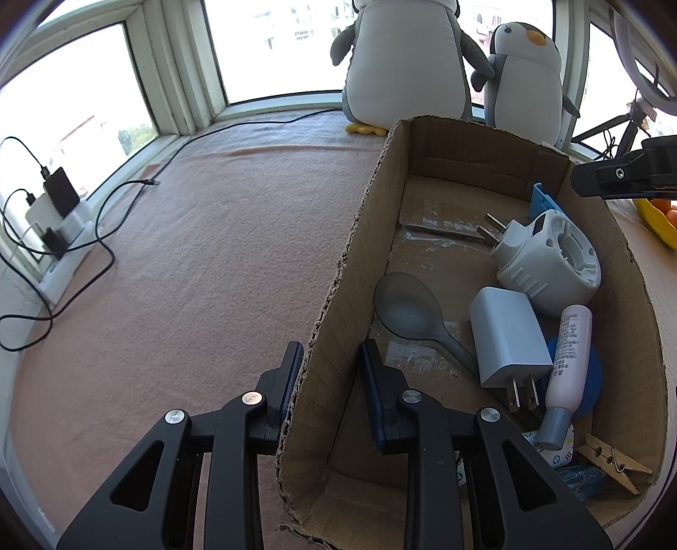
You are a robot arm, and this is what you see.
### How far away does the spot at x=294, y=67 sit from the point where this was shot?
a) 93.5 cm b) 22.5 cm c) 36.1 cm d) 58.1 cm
c

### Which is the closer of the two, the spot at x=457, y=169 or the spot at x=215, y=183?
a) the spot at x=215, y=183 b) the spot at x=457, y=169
b

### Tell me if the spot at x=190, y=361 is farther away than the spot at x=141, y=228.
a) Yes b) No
b

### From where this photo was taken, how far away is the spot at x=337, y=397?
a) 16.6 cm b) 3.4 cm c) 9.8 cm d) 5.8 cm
c

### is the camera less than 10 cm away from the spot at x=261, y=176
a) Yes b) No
b

